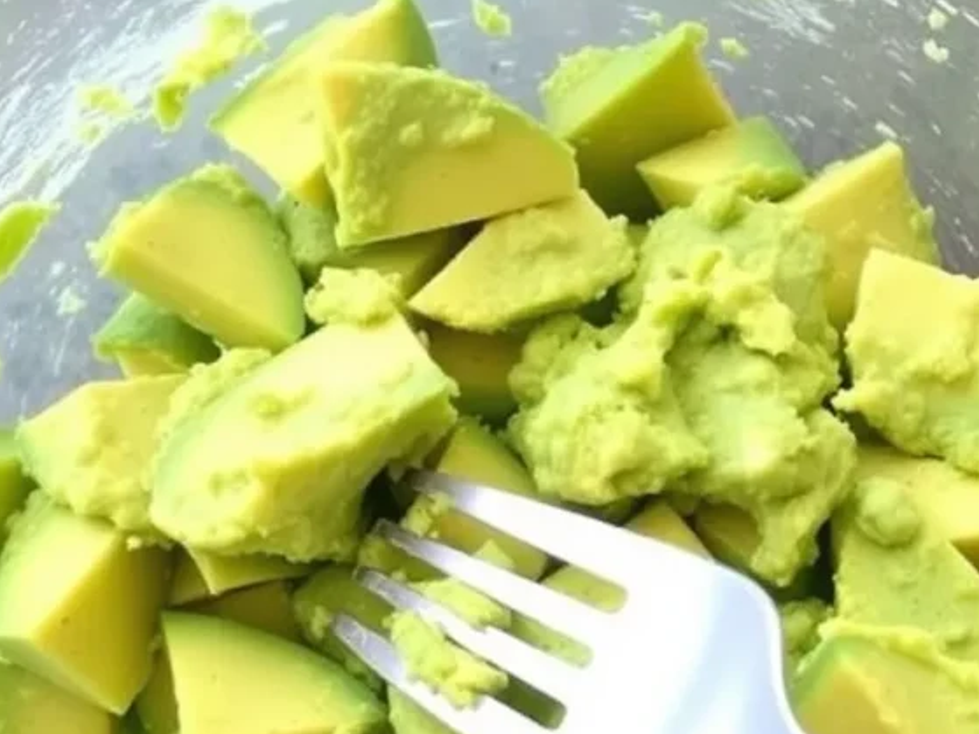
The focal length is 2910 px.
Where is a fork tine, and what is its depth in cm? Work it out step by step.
Location: (554, 528)
Edge pixels: (410, 479), (680, 564)
Span in the image = sqrt((680 - 410)^2 + (564 - 479)^2) = 283 px
True span ≈ 3.4 cm
Distance from the camera = focal length * true span / span in the image = 2910 * 3.4 / 283 = 35.0 cm
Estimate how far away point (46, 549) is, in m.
0.367
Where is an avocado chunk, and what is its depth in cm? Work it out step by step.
Location: (300, 445)
Edge pixels: (163, 528), (433, 363)
Span in the image = sqrt((433 - 163)^2 + (528 - 363)^2) = 316 px
True span ≈ 3.9 cm
Distance from the camera = focal length * true span / span in the image = 2910 * 3.9 / 316 = 35.9 cm
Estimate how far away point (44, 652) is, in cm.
36.0
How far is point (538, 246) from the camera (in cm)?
37.1
